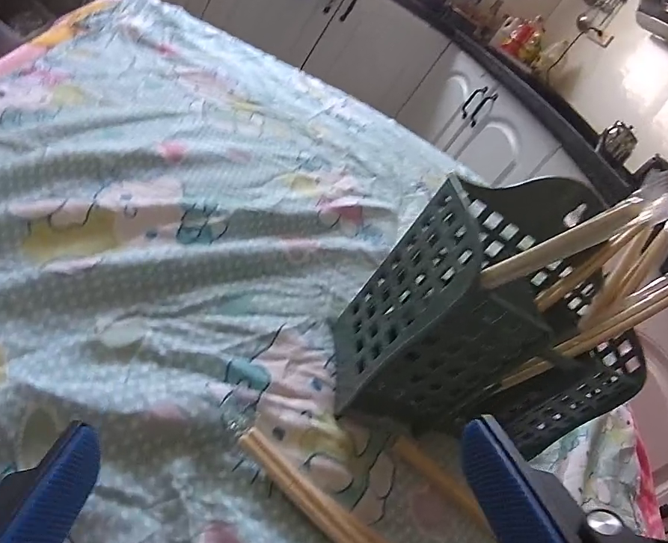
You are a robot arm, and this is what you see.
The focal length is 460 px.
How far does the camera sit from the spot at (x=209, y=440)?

0.187 metres

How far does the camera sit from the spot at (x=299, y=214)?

0.334 metres

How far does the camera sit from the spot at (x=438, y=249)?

0.216 metres

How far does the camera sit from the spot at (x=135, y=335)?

0.203 metres

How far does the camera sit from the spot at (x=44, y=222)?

0.207 metres

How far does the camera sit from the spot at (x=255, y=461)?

0.192 metres

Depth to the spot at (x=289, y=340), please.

0.256 metres

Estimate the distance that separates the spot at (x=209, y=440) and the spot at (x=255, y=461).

0.023 metres

